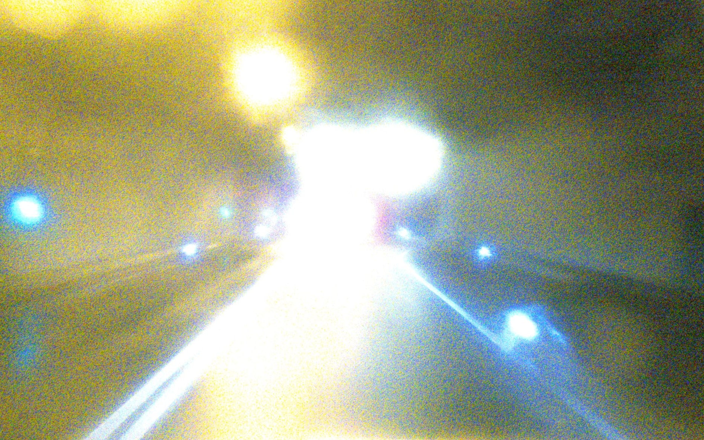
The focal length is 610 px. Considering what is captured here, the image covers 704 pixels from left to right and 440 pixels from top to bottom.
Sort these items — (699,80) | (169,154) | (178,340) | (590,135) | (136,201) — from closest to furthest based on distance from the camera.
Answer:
(178,340)
(699,80)
(590,135)
(136,201)
(169,154)

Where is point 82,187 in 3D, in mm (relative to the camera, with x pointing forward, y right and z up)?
(16236, -7162, 825)

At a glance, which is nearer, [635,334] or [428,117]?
[635,334]

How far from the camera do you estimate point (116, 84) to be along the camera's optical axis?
16.1 m

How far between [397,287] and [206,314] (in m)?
29.7

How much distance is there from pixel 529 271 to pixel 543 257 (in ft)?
14.3

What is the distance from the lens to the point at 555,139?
1891cm

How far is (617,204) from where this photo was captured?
50.8ft

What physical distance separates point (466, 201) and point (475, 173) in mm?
1768

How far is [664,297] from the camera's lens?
1045cm

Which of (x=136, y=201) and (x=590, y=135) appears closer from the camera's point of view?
(x=590, y=135)

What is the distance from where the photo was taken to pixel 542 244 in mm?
20971

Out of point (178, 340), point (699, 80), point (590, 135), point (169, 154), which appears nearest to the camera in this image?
point (178, 340)

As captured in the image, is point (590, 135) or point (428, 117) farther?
point (428, 117)

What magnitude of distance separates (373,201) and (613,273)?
2350 cm

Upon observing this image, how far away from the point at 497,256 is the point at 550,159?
377cm

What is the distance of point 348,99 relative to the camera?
37445 millimetres

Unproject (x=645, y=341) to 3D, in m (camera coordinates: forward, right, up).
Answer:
(6.73, 3.26, -1.29)

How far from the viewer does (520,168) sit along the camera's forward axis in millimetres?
22975

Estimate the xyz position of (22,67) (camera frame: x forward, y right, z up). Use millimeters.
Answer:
(12297, -6633, 2926)

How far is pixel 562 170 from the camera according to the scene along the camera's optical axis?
762 inches

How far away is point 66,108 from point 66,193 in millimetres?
2023

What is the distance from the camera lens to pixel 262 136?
37.5 metres
